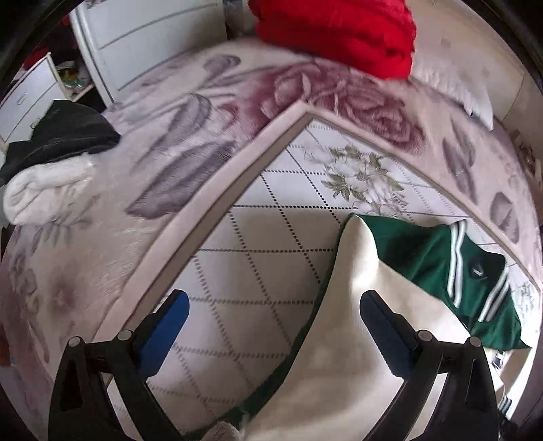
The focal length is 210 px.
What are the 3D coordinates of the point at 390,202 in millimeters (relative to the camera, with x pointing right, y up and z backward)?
(165, 39, -266)

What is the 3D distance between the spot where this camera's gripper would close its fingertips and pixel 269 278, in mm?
82

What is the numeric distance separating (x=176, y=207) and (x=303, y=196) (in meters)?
0.167

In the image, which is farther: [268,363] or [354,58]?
[354,58]

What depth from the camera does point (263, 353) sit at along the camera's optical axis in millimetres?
178

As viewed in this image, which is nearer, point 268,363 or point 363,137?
point 268,363

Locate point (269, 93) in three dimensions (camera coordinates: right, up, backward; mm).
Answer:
(-12, 290, -375)

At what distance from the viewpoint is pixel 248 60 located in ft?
1.540

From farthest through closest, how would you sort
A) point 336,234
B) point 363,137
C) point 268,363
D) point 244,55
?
point 244,55
point 363,137
point 336,234
point 268,363

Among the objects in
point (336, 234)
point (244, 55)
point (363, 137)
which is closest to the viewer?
point (336, 234)

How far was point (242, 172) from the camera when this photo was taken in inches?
10.84

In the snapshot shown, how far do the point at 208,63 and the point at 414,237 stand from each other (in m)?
0.696

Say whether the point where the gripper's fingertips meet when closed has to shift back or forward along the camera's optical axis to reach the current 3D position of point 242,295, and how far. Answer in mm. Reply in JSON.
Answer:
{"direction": "forward", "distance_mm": 72}

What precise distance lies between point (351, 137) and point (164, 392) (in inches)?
17.72

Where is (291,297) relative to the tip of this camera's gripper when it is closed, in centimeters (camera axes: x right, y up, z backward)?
(1.7, -3.4, -7.3)

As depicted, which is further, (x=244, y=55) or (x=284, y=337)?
(x=244, y=55)

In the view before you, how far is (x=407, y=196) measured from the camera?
27.3cm

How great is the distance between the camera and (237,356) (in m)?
0.174

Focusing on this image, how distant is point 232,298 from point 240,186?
0.142 meters

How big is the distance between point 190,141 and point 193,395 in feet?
1.179

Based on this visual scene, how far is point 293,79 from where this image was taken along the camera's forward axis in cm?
40.7

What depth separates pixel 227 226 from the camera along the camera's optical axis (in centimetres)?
24.0

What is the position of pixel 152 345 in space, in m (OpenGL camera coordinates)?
(-0.049, -0.047, -0.064)

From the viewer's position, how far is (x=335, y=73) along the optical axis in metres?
0.437

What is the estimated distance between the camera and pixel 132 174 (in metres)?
0.281

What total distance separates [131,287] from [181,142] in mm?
243

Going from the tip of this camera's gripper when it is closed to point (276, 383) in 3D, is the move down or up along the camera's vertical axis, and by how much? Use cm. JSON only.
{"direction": "down", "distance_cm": 10.5}
